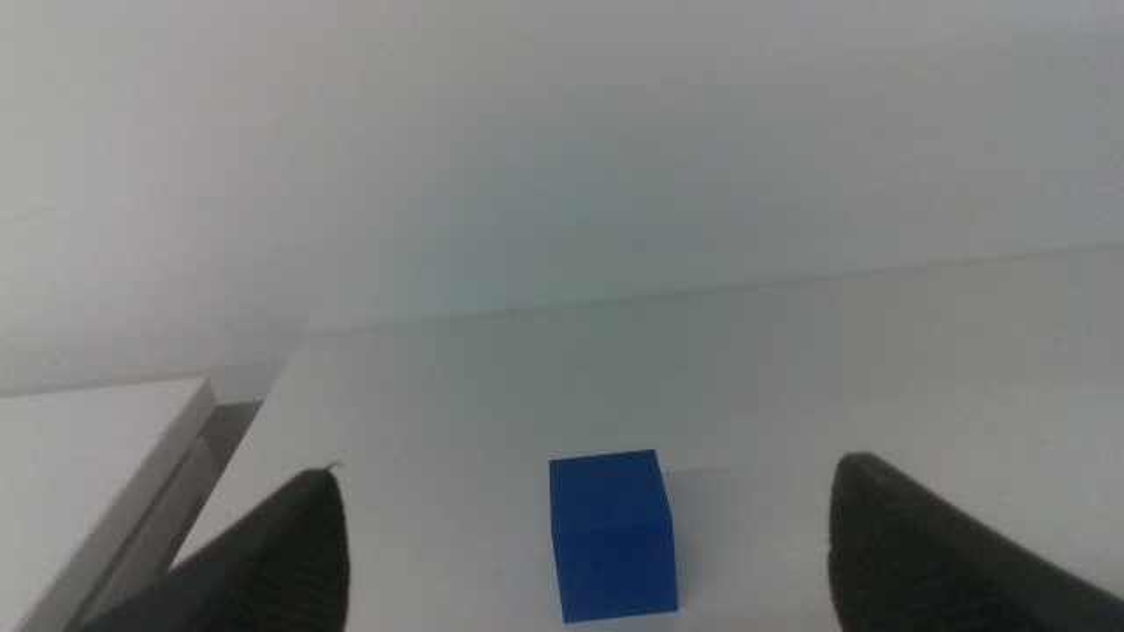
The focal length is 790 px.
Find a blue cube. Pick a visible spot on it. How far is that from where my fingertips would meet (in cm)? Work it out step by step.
Where the fingertips would meet: pixel (595, 511), depth ≈ 11.9 cm
Blue cube: pixel (610, 534), depth ≈ 31.9 cm
Ahead = object depth − fingertip depth = 31.9 − 11.9 = 20.0 cm
Right of the fingertips ≈ 1.2 cm
Down from the fingertips ≈ 5.7 cm
Total distance = √(ahead² + right² + down²) = √(20.0² + 1.2² + 5.7²) = 20.8 cm
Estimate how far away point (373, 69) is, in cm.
56.8
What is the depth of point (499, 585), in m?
0.373
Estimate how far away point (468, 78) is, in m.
0.572
